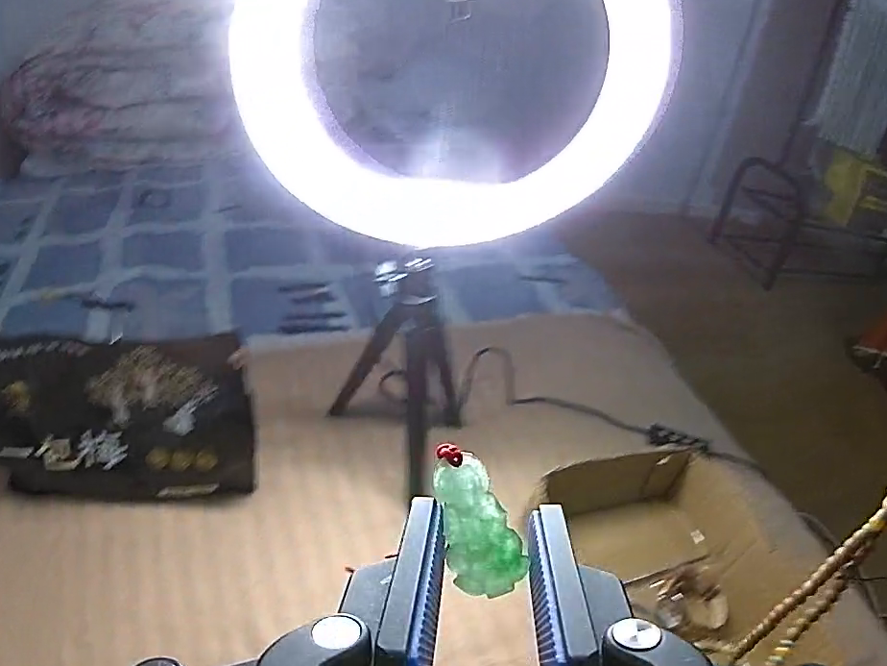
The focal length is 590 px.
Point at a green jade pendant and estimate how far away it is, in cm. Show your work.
Pixel: (478, 548)
Edge pixels: (463, 450), (494, 597)
Span in pixels = √((494 − 463)² + (597 − 450)²) = 150 px
Real span ≈ 3.2 cm
Distance = focal length × real span / span in pixels = 590 × 3.2 / 150 = 12.6 cm
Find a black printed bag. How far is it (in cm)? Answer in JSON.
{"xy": [114, 418], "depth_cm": 37.5}
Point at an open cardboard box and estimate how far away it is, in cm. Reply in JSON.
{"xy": [625, 480], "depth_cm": 49.0}
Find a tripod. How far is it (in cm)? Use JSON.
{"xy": [414, 359], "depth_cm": 43.6}
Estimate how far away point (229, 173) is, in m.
0.94
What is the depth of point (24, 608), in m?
0.30
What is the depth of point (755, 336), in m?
1.55
